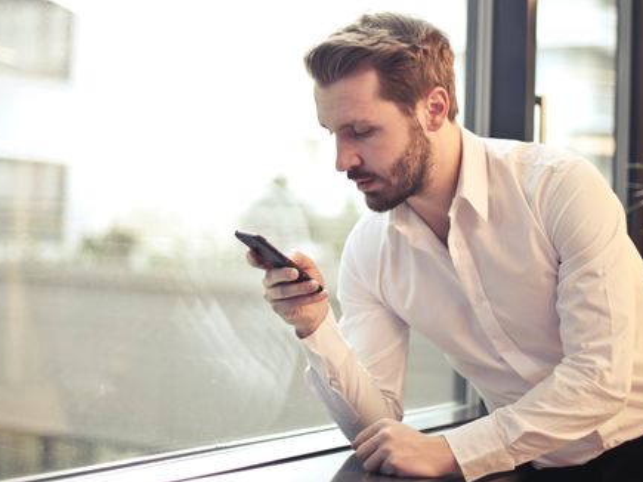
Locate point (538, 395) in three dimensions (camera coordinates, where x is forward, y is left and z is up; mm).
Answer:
(1735, -355, -252)

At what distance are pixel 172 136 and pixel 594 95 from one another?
1916mm

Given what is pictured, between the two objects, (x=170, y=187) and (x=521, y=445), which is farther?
(x=170, y=187)

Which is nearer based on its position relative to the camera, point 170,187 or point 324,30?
point 170,187

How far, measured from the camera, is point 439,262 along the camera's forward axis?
6.42 feet

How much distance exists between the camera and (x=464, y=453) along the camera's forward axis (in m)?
1.76

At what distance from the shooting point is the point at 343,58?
1.75m

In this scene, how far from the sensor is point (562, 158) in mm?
1838

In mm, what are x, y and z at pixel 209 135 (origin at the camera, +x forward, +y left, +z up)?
(2229, 235, 221)

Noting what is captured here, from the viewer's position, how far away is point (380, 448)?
178 cm

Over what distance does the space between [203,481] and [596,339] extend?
0.76 meters

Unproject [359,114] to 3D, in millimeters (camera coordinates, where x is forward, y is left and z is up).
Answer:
(1743, -63, 207)

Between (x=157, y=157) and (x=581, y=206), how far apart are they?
2.75 feet

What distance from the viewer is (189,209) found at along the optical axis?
2.18m

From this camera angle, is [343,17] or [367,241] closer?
[367,241]

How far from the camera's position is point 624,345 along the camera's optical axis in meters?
1.70

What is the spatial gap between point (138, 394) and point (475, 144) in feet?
2.66

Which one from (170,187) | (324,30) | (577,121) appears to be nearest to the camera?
(170,187)

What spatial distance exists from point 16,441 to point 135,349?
308 mm

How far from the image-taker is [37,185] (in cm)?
186

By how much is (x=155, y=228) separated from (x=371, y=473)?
0.65 m

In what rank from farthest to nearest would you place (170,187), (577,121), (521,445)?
1. (577,121)
2. (170,187)
3. (521,445)

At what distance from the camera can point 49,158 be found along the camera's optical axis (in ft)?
6.17
